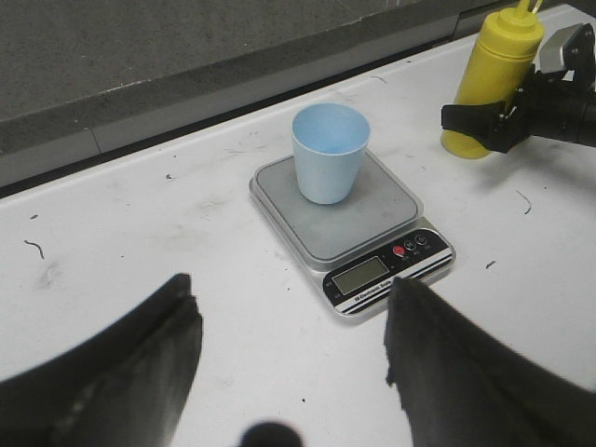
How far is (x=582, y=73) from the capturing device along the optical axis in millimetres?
453

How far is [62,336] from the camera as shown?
0.409 m

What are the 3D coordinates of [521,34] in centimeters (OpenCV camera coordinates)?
(21.8, -16.5, 45.2)

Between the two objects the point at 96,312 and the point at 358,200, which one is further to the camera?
the point at 358,200

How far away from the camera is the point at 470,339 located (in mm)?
84

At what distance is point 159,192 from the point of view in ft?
1.724

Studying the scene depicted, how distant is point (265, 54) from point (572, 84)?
1.111 ft

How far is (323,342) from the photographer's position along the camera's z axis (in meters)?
0.412

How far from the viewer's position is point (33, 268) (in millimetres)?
454

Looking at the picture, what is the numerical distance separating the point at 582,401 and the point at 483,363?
0.048ft

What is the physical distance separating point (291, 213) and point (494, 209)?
0.241 m

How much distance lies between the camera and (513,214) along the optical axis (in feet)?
1.711

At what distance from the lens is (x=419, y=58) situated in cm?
73.4

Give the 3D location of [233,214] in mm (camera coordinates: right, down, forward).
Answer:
(-73, 13, 507)

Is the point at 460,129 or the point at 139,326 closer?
the point at 139,326

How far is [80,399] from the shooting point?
0.066 meters

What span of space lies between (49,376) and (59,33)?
0.577m

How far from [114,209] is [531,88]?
46.4 cm

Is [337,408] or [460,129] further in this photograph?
[460,129]

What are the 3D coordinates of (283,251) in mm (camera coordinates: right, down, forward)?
(-16, 51, 476)

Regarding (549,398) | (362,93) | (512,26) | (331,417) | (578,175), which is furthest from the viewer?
(362,93)

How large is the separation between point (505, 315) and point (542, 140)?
0.286 meters

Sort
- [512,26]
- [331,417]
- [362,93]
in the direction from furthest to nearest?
[362,93]
[512,26]
[331,417]
